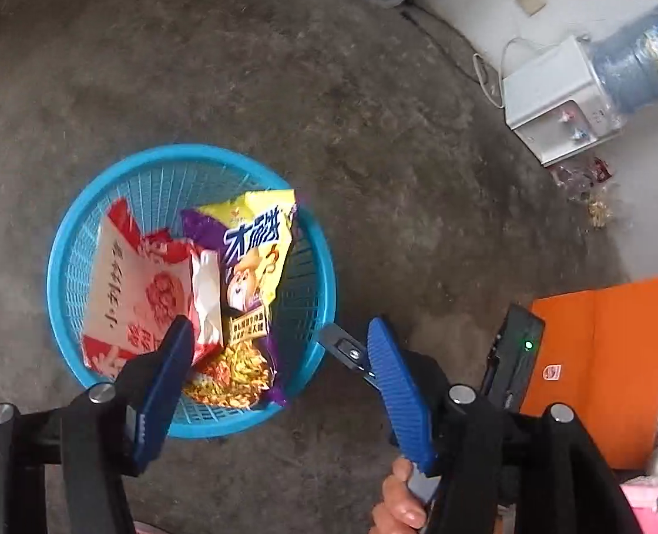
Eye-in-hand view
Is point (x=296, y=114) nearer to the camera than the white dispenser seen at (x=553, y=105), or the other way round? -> point (x=296, y=114)
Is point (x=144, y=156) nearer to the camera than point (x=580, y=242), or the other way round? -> point (x=144, y=156)
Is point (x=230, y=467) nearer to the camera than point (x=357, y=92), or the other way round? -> point (x=230, y=467)
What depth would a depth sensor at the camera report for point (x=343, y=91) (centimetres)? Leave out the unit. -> 67.5
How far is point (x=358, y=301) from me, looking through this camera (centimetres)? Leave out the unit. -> 61.2
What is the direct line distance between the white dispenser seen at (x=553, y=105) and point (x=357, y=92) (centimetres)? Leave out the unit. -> 68.3
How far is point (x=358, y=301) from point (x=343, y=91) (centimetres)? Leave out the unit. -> 41.8
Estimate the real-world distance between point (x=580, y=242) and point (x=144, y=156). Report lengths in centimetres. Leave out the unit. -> 151.9
